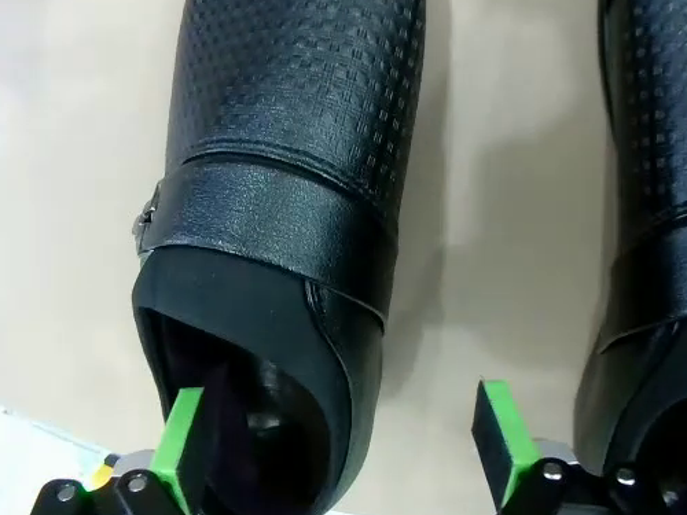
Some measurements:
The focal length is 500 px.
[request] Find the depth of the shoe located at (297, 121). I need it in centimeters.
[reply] Its depth is about 11.5 cm.
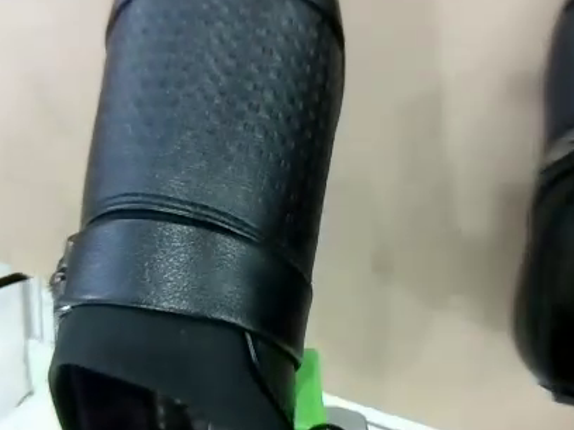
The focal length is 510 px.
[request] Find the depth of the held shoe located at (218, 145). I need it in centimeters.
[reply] Its depth is about 10.8 cm.
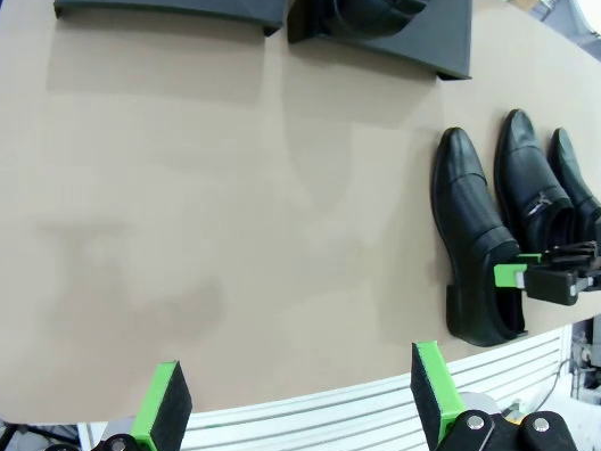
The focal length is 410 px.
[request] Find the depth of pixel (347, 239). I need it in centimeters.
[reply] Its depth is about 44.5 cm.
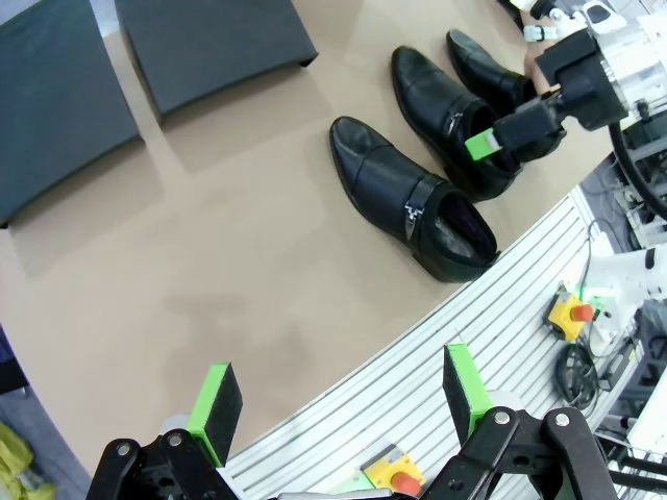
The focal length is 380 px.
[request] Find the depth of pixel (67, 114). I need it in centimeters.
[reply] Its depth is about 32.6 cm.
